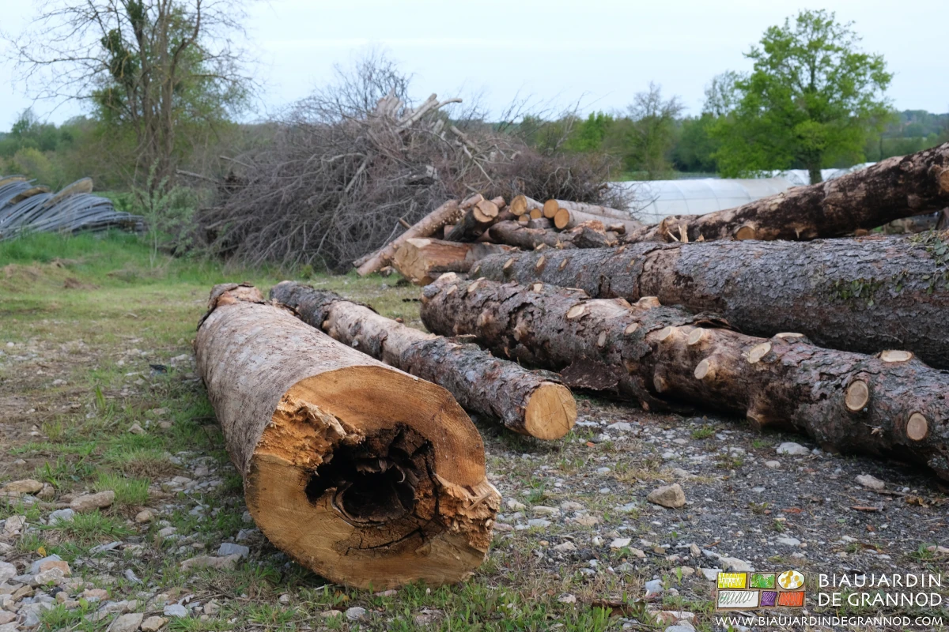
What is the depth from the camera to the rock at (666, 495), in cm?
421.7
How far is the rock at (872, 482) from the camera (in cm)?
443.5
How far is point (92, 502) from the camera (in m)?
4.14
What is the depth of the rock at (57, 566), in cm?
354.5
